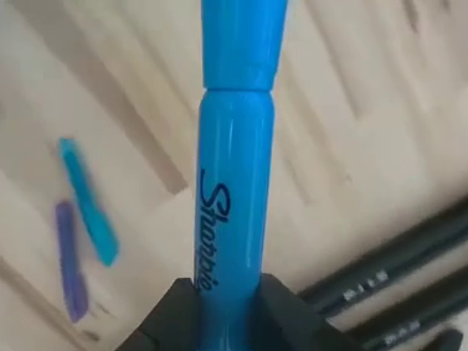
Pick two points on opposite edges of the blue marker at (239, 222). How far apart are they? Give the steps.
Actual size ≈ 1.5 cm
Edge pixels: (195, 221), (264, 223)
Apparent size = sqrt((264 - 195)^2 + (223 - 221)^2) = 69 px
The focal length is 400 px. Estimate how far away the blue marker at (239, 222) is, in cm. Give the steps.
Depth = focal length * actual size / apparent size = 400 * 1.5 / 69 = 8.7 cm
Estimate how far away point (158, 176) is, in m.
0.266
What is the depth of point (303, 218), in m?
0.285
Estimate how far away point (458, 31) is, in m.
0.241
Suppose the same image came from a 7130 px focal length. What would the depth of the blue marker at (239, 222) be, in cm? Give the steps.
Depth = focal length * actual size / apparent size = 7130 * 1.5 / 69 = 155.0 cm
